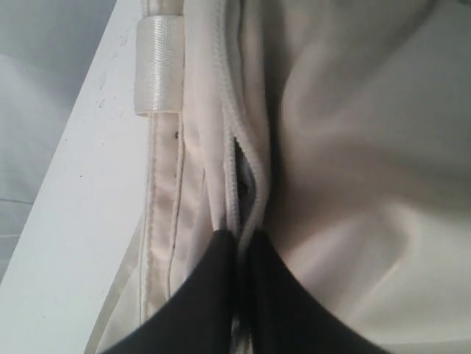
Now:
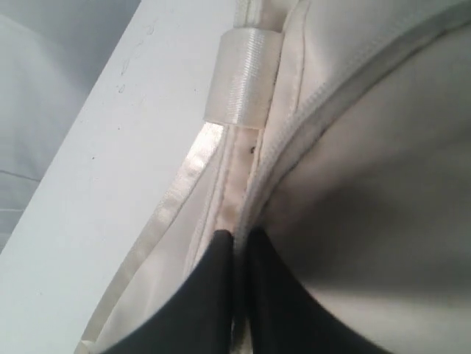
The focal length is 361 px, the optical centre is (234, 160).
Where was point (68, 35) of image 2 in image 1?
[44, 56]
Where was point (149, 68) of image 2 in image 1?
[125, 79]
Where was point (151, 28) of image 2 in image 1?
[123, 39]
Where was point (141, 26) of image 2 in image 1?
[114, 38]
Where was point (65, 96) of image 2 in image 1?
[49, 117]
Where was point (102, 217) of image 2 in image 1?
[93, 233]
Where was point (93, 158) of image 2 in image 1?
[80, 175]
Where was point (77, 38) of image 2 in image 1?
[54, 58]
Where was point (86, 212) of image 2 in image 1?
[78, 229]
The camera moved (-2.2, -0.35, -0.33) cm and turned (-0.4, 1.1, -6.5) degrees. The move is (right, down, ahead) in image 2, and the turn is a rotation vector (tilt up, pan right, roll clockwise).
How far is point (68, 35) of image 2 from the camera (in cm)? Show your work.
In image 1: (44, 56)
Lens distortion: small
Without the rotation = (44, 56) rotated by (0.4, -1.1, 6.5) degrees = (48, 31)
Parallax in x = 48 - 68 = -20 px
Pixels from centre = 48 - 234 = -186 px
Depth = (focal length * move right - pixels from centre * move ahead) / parallax = (361 * (-2.2) - (-186) * (-0.33)) / (-20) = (-794.2 - 61.38) / (-20) = -855.58 / (-20) = 42.8 cm
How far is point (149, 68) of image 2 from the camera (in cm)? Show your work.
In image 1: (125, 79)
Lens distortion: small
Without the rotation = (125, 79) rotated by (0.4, -1.1, 6.5) degrees = (127, 64)
Parallax in x = 127 - 149 = -22 px
Pixels from centre = 127 - 234 = -107 px
Depth = (focal length * move right - pixels from centre * move ahead) / parallax = (361 * (-2.2) - (-107) * (-0.33)) / (-22) = (-794.2 - 35.31) / (-22) = -829.51 / (-22) = 37.7 cm
